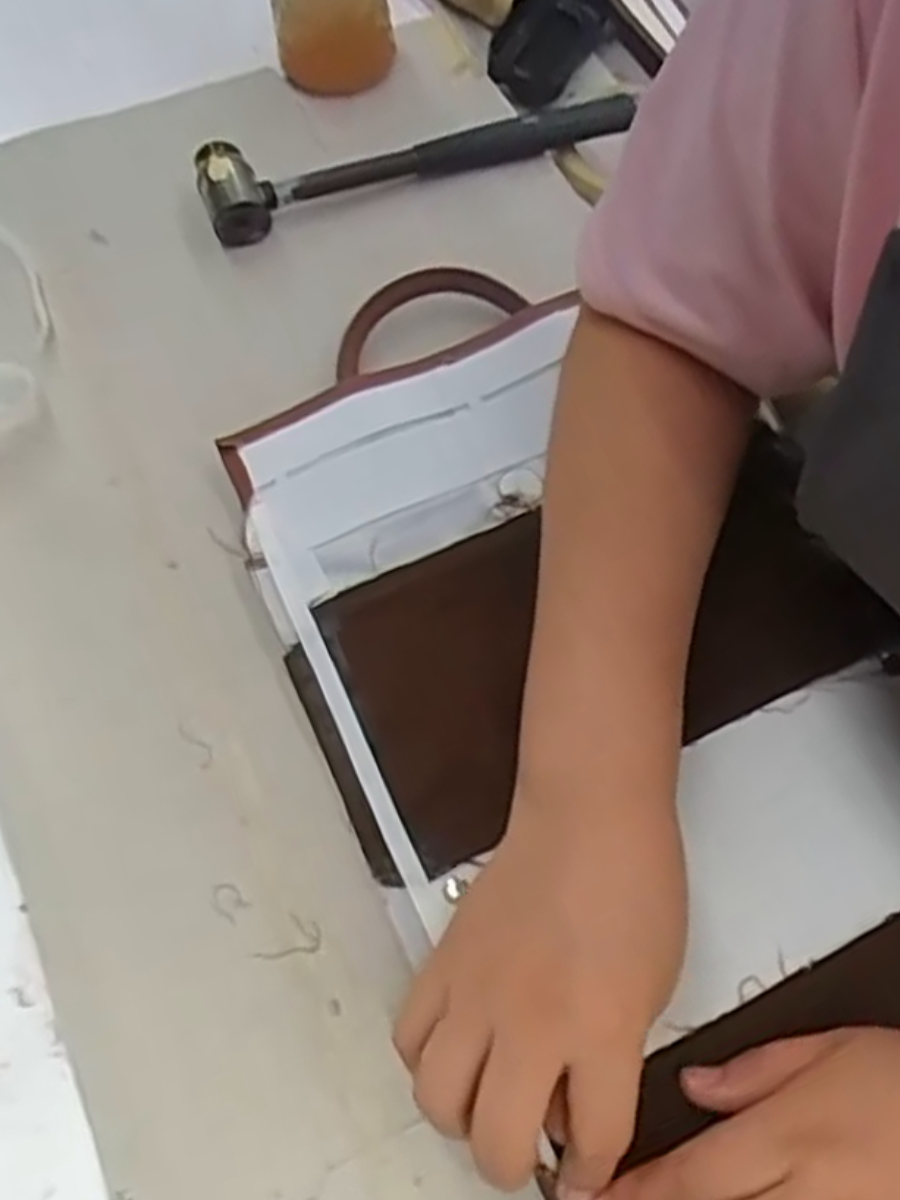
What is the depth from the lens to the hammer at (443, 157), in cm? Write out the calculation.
Edges: (197, 183), (628, 130)
Actual size across the view ≈ 23.8 cm
Size in pixels = sqrt((628 - 197)^2 + (183 - 130)^2) = 434 px
Focal length ≈ 1020 px
Distance from the camera = focal length * actual size / size in pixels = 1020 * 23.8 / 434 = 55.9 cm
